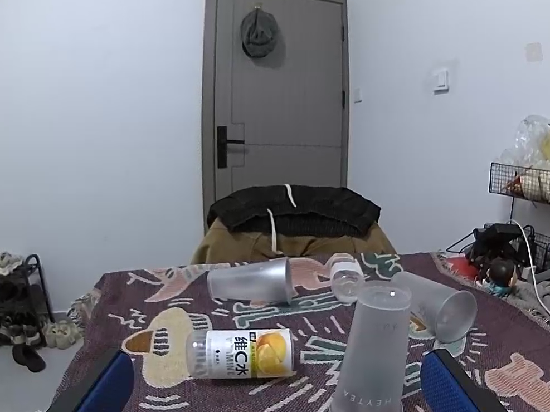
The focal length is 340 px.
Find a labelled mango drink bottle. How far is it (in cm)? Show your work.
Pixel: (254, 352)
Edges: (186, 355), (292, 353)
Apparent size = √((292 - 186)² + (355 - 353)²) = 106 px
Physical size ≈ 12.8 cm
Distance = focal length × physical size / apparent size = 340 × 12.8 / 106 = 41.1 cm
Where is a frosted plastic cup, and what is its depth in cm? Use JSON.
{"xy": [366, 402], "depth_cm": 32.2}
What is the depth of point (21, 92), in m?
1.39
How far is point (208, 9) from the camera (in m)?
1.57
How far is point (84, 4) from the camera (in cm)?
135.0
